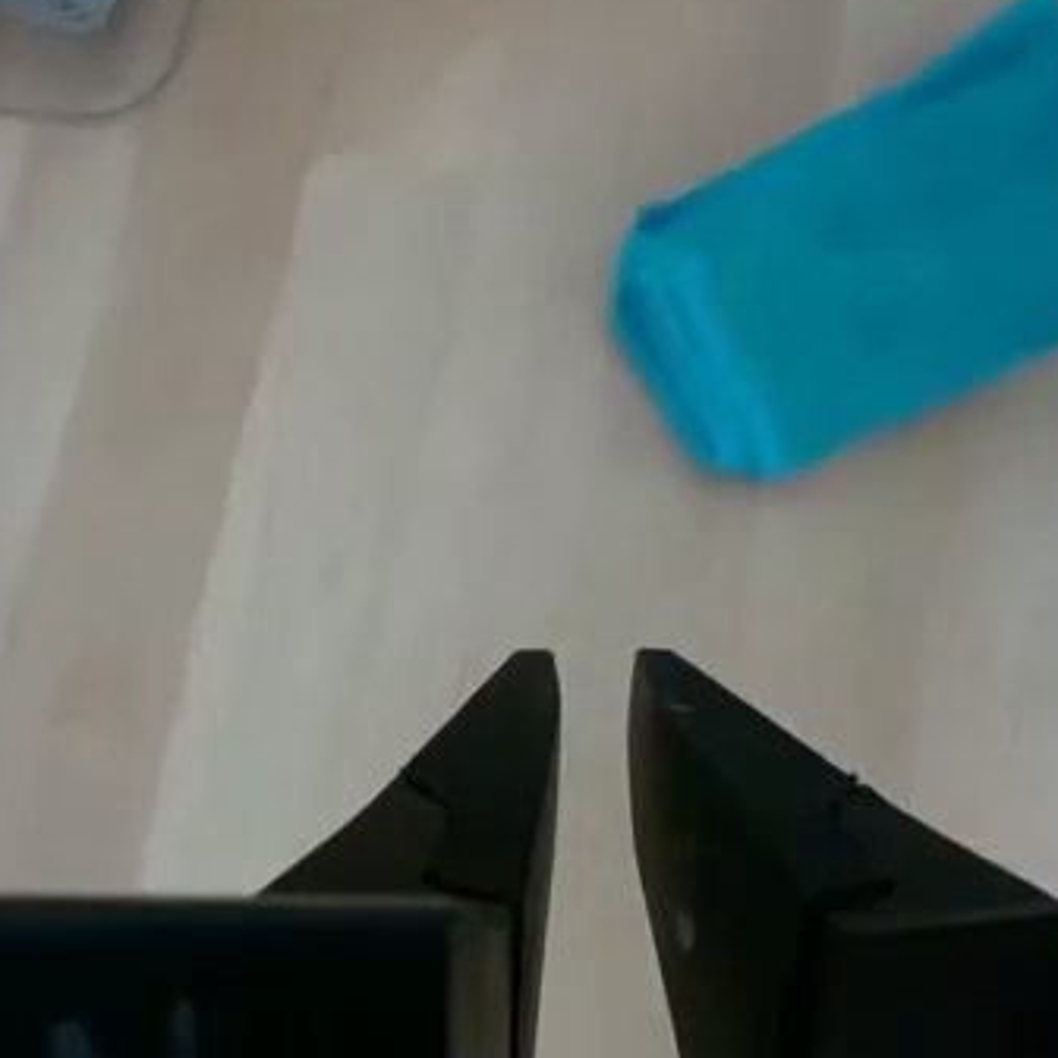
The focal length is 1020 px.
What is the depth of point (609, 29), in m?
0.294
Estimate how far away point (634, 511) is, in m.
0.272
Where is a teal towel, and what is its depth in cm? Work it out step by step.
Position in the image: (993, 206)
Edges: (854, 107), (1004, 373)
Span in pixels = √((1004 - 854)² + (373 - 107)²) = 305 px
Physical span ≈ 8.1 cm
Distance from the camera = focal length × physical span / span in pixels = 1020 × 8.1 / 305 = 27.1 cm
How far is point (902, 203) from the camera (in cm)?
26.6
